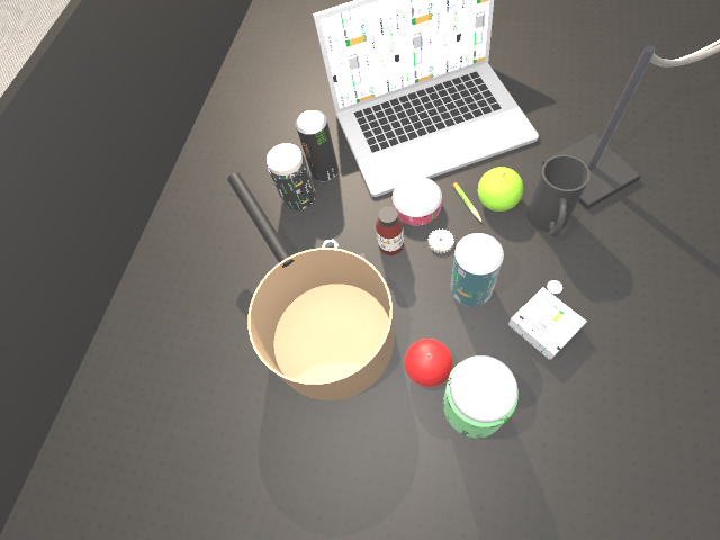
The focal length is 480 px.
Not the pixel distance, the real one: how far is the bottle @ (389, 231) from the laptop @ (417, 87)? No need to be exact. Straight line: 382 millimetres.
What's the distance to the jar @ (479, 396) from the camera position? No need to be exact. It's 572 millimetres away.
What distance is the surface at (596, 181) from the camera at? No need to be exact. Its depth is about 813 millimetres.
How far off is the bottle @ (389, 231) from whoever took this picture? No need to be exact. 748 millimetres, roughly.
470 millimetres: is the surface at (467, 278) farther than that from the camera? (yes/no) yes
How far does the camera sit from the surface at (444, 261)? No need to be exact. Around 794 millimetres.
Report the depth value at the can @ (317, 144). No need to be exact. Depth: 804 millimetres.
